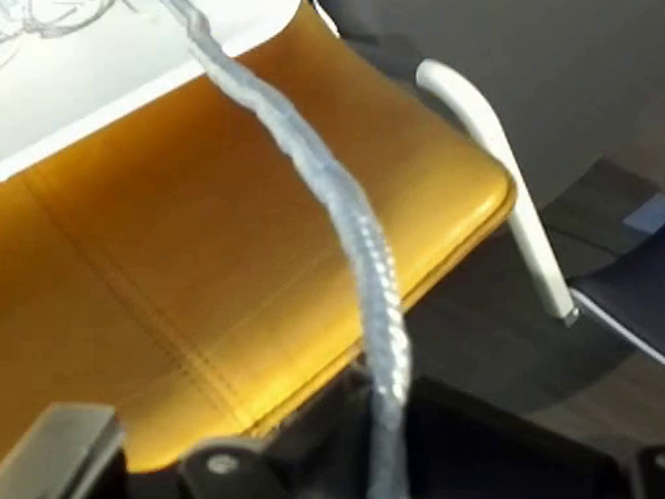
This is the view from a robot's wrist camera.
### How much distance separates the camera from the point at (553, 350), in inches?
It's about 49.6 inches away.

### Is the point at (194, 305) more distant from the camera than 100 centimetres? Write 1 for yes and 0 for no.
0

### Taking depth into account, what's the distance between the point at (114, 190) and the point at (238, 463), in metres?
Best guess: 0.428 metres.

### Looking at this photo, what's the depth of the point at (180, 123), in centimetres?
Estimated at 55.5 centimetres.

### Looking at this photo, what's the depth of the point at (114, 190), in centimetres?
Maybe 53.2 centimetres.

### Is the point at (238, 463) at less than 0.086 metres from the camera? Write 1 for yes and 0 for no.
0

